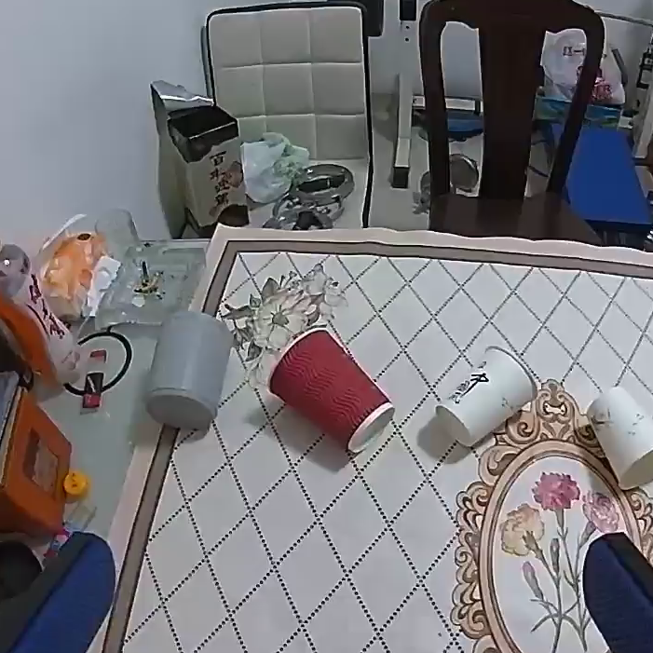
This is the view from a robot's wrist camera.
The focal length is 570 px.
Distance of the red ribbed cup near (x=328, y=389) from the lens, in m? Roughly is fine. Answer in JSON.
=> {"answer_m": 0.56}
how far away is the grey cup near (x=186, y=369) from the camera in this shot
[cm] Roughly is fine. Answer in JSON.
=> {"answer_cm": 59}
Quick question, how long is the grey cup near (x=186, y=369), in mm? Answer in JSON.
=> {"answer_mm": 134}
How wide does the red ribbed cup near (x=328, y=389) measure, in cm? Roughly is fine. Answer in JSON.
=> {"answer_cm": 8}
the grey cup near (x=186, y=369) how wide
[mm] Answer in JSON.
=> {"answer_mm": 83}
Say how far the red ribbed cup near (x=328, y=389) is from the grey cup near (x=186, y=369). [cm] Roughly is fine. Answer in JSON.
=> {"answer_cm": 15}
